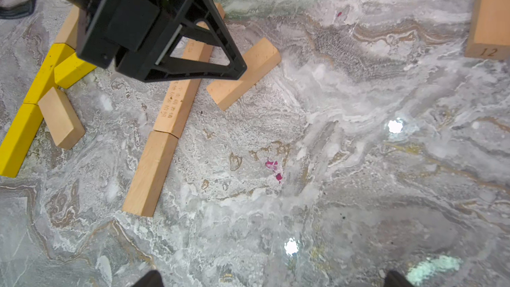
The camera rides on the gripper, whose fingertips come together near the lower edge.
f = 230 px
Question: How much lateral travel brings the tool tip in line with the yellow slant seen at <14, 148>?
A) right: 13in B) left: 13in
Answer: B

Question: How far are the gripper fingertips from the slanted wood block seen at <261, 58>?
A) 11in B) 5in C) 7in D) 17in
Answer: C

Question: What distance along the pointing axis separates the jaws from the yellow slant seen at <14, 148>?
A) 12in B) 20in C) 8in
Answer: C

